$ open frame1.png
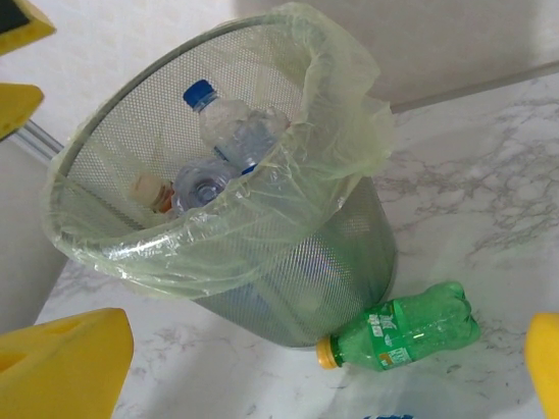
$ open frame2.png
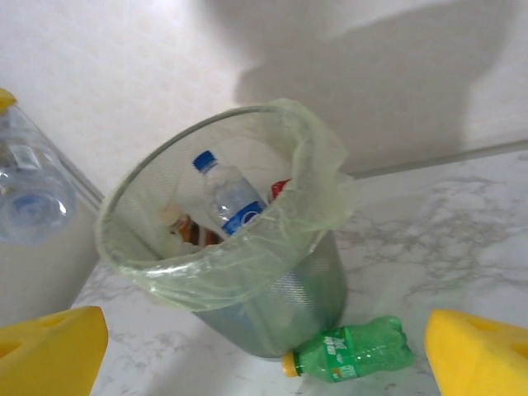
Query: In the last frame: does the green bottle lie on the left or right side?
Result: right
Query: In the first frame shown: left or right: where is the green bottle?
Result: right
